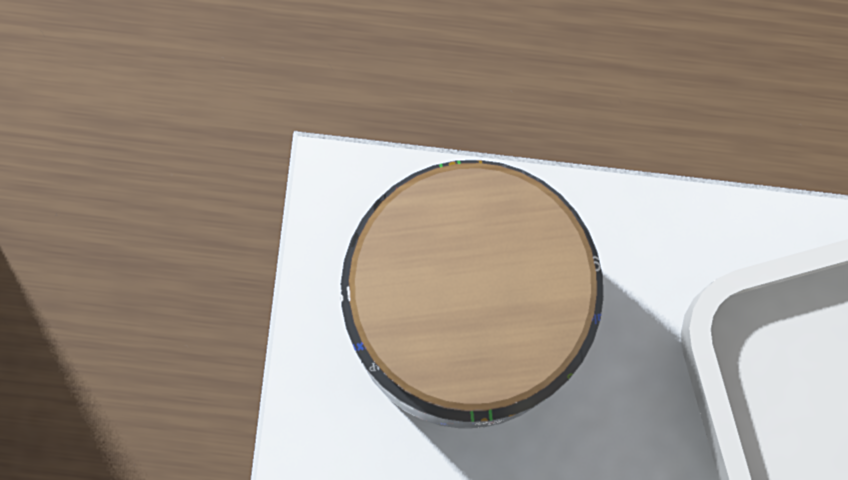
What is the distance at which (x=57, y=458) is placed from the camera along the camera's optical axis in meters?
1.75

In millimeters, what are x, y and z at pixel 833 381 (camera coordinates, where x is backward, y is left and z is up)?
(-974, -155, -54)

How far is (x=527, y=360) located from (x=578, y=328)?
0.065 ft

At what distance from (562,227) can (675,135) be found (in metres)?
0.94

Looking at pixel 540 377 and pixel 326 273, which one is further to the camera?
pixel 326 273

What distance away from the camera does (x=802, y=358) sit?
0.97 meters

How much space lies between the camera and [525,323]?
847mm

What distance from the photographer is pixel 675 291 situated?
98.0 cm

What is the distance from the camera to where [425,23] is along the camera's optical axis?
178.3cm

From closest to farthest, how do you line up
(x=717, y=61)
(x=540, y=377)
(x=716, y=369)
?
(x=540, y=377) → (x=716, y=369) → (x=717, y=61)

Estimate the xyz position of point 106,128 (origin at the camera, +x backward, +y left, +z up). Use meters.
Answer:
(-1.777, 0.219, 0.077)

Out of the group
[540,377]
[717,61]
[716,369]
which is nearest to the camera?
[540,377]

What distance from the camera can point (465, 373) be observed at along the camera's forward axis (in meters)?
0.85

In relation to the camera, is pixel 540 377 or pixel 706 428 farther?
pixel 706 428

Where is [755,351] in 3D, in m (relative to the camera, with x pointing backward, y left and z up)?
(-0.975, -0.126, -0.042)

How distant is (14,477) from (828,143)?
1.981ft

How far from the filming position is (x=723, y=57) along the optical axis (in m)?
1.78

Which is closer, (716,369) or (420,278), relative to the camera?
(420,278)

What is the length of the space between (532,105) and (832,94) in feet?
0.68

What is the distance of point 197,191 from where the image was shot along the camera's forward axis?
1.77 meters

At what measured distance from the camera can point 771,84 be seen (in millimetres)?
1779

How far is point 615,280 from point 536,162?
5.4 centimetres
